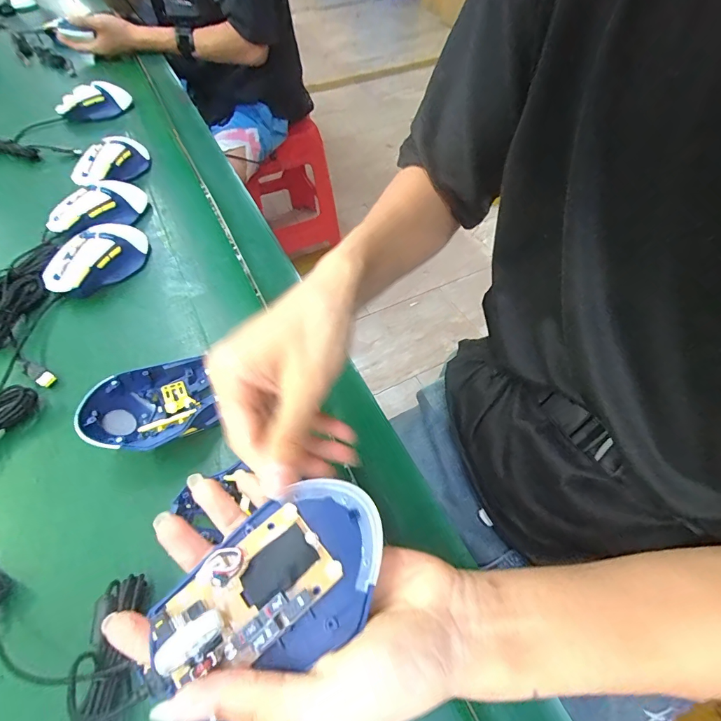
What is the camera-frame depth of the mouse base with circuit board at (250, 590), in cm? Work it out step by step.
Edge pixels: (159, 700), (377, 507)
True size parallel to the image plane ≈ 13.5 cm
Size in the image = √((377 - 159)² + (700 - 507)²) = 291 px
Focal length ≈ 400 px
Depth = focal length × true size / size in the image = 400 × 13.5 / 291 = 18.6 cm
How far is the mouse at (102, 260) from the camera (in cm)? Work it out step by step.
Edge pixels: (42, 281), (147, 237)
True size parallel to the image plane ≈ 13.2 cm
Size in the image = √((147 - 42)² + (281 - 237)²) = 114 px
Depth = focal length × true size / size in the image = 400 × 13.2 / 114 = 46.3 cm
